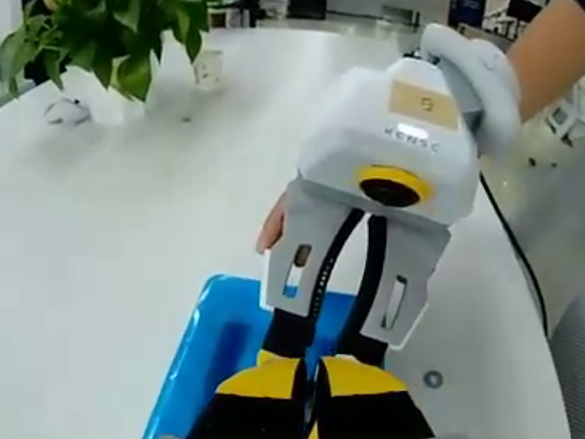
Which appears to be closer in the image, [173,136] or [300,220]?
[300,220]

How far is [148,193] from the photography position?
388 mm

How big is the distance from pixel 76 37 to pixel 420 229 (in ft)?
1.66

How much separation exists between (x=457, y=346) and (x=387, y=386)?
7.74 inches

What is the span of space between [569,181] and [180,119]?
60.1 cm

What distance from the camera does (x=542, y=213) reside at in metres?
0.33

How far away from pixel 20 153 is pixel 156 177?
334 mm

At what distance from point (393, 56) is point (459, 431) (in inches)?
47.97

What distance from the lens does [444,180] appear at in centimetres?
10.6

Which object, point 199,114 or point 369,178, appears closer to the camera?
point 369,178

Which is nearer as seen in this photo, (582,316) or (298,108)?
(582,316)

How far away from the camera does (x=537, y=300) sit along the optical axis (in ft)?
0.91

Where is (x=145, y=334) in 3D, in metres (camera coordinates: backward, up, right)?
(-0.242, -0.092, -0.119)

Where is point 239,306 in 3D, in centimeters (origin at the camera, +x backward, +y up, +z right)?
(-24.1, -6.4, -3.9)

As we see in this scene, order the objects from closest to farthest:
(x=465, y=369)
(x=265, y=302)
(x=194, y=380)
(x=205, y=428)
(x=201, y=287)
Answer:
(x=205, y=428)
(x=265, y=302)
(x=194, y=380)
(x=465, y=369)
(x=201, y=287)

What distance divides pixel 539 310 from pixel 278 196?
318 millimetres

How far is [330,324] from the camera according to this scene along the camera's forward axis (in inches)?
9.13

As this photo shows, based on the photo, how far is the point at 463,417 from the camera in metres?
0.19

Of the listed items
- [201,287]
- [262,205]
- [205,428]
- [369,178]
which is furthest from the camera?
[262,205]

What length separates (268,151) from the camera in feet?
1.56

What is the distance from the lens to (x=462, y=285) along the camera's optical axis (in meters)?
0.29

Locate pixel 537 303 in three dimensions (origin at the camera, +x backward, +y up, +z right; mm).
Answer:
(-274, -90, 251)

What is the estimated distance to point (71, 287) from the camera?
0.27 m
